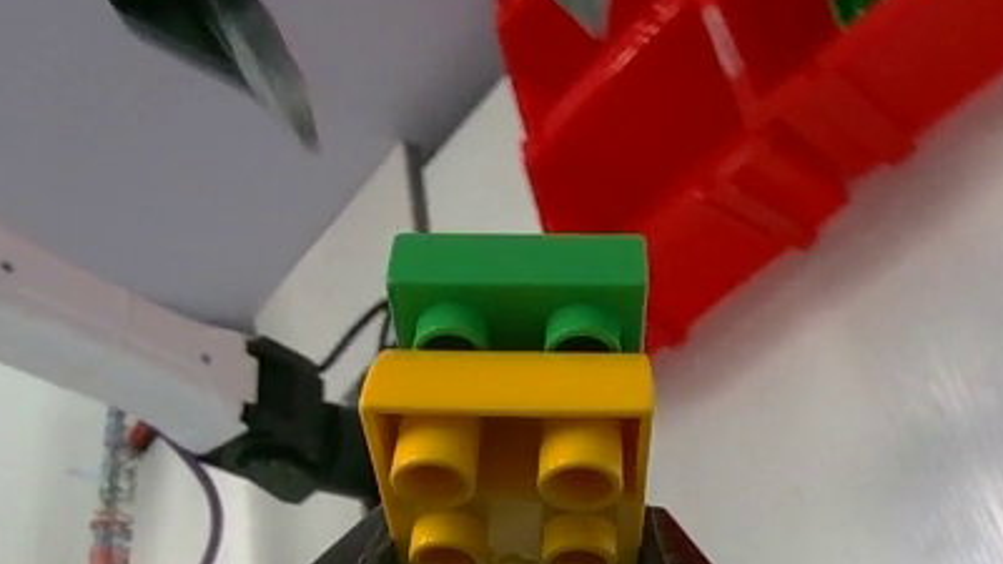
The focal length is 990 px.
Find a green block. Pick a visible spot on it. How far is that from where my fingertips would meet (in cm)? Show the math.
Where the fingertips would meet: at (523, 523), depth ≈ 14.9 cm
Green block: at (465, 292), depth ≈ 11.7 cm
Forward = object depth - fingertip depth = 11.7 - 14.9 = -3.2 cm
Right of the fingertips ≈ -0.6 cm
Down from the fingertips ≈ -3.1 cm
Straight-line distance = √(forward² + right² + down²) = √((-3.2)² + (-0.6)² + (-3.1)²) = 4.5 cm
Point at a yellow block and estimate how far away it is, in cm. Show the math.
Location: (507, 454)
Edges: (390, 519), (643, 523)
Size in the image = √((643 - 390)² + (523 - 519)²) = 253 px
Real size ≈ 3.0 cm
Depth = focal length × real size / size in the image = 990 × 3.0 / 253 = 11.7 cm
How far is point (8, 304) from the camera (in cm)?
48.7
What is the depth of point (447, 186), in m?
0.783
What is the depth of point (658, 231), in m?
0.449
